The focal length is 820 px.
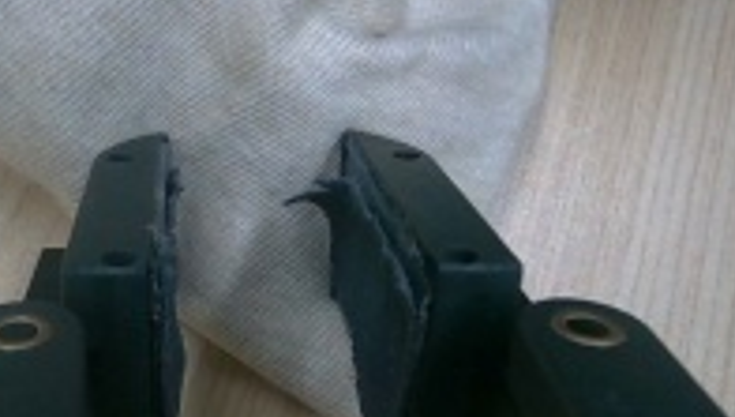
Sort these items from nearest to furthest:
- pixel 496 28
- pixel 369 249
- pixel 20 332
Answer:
pixel 20 332
pixel 369 249
pixel 496 28

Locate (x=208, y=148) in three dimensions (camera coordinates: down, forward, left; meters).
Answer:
(-0.007, 0.093, 0.019)

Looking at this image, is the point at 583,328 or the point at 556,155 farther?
the point at 556,155

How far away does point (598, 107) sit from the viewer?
0.139 metres

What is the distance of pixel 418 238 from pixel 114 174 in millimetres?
32

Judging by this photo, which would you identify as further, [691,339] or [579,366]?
[691,339]

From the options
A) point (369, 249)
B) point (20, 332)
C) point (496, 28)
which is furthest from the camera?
point (496, 28)

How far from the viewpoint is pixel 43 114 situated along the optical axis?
86 mm

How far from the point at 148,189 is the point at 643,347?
4.6 cm

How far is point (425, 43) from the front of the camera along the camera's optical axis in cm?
10.8

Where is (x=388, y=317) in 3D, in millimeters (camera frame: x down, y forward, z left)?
(10, 77, -2)

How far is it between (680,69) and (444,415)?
92 mm

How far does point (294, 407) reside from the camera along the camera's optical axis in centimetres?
11.3

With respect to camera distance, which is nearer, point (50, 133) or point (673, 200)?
point (50, 133)

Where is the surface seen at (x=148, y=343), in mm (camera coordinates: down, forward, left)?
(12, 67, 19)

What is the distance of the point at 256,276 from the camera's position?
0.308 feet

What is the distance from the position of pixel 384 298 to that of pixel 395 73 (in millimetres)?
35

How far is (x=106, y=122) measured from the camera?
0.088 metres

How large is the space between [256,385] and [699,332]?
0.220 feet

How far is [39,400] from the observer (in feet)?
0.175

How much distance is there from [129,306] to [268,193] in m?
0.031

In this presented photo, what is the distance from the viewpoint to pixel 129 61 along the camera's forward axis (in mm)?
87

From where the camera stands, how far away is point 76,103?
8.6 cm
